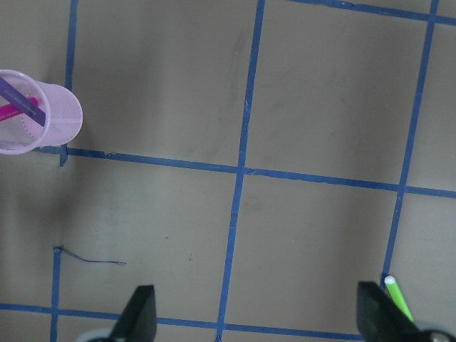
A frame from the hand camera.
Compute the up-down displacement of the pink pen from the gripper's pointing axis in the gripper frame. Give it in millimetres.
up 104 mm
What direction, left or right, puts the gripper in line with the pink pen?
left
